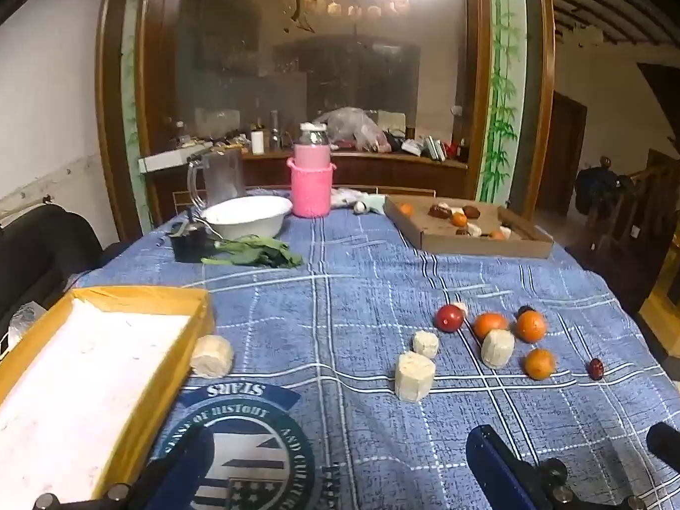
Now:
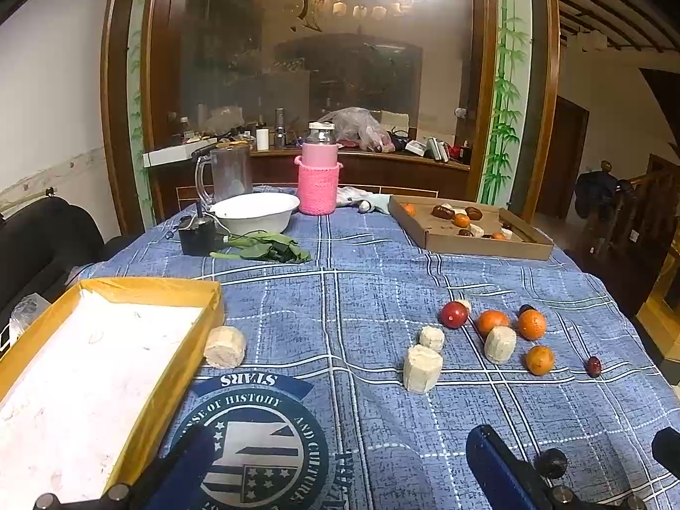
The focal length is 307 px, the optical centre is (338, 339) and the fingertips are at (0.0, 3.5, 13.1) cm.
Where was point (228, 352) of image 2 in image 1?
[215, 362]
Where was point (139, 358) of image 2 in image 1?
[128, 368]
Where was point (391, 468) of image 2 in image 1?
[379, 482]
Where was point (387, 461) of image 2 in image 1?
[375, 475]
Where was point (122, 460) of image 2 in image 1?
[107, 473]
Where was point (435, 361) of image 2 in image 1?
[427, 368]
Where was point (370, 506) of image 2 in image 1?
out of view
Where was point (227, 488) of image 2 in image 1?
[211, 501]
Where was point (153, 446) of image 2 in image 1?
[139, 458]
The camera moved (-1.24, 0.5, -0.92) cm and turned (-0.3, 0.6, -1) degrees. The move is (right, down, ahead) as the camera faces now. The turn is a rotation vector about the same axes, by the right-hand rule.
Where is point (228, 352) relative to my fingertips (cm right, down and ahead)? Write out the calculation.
In image 1: (215, 362)
Lens distortion: too large to triangulate
Estimated depth ≈ 24.7 cm
Right of the camera ≈ -9.2 cm
Down from the camera ≈ 1.1 cm
Offset = (right, down, depth) - fingertips = (-9.2, 1.1, 24.7) - (0.0, 3.5, 13.1) = (-9.2, -2.4, 11.6) cm
If I closed now, would that point be between the fingertips? no
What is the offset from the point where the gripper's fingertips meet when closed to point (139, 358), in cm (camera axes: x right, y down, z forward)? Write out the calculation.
In image 1: (128, 368)
Lens distortion: too large to triangulate
Estimated depth ≈ 26.0 cm
Right of the camera ≈ -20.0 cm
Down from the camera ≈ 1.9 cm
Offset = (right, down, depth) - fingertips = (-20.0, 1.9, 26.0) - (0.0, 3.5, 13.1) = (-20.0, -1.6, 12.9) cm
If I closed now, would that point be between the fingertips? no
